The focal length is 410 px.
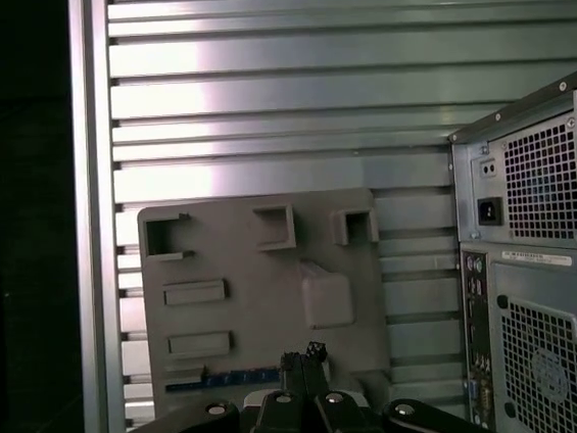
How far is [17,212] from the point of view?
117.2 centimetres

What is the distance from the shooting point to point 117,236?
37.2cm

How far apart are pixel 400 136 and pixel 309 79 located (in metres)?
0.103

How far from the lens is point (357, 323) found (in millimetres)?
374

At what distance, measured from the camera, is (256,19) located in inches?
15.09

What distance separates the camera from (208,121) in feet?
1.243

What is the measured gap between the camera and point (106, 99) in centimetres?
37.3

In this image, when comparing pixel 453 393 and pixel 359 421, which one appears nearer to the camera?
pixel 359 421

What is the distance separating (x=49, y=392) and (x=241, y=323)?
1.111 m

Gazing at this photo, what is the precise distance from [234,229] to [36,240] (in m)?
1.067

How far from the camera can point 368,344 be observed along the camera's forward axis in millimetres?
374

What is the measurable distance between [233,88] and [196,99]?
3.6cm

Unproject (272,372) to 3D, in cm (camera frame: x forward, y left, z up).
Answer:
(35.8, 1.5, -13.8)

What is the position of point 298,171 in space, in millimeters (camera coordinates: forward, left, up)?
(381, -9, 43)

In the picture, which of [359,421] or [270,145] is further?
[270,145]

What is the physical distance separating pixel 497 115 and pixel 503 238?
9.9 centimetres

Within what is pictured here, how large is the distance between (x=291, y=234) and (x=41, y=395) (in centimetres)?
121.0

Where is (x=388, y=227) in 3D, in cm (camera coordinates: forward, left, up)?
(38.4, -9.4, -1.0)

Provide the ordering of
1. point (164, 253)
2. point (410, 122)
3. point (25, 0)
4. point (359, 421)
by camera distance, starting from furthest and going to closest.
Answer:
point (25, 0), point (410, 122), point (164, 253), point (359, 421)

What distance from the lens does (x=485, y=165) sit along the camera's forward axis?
352 millimetres

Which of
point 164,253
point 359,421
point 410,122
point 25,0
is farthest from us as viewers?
point 25,0

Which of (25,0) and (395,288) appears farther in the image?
(25,0)

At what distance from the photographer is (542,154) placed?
27.9 centimetres
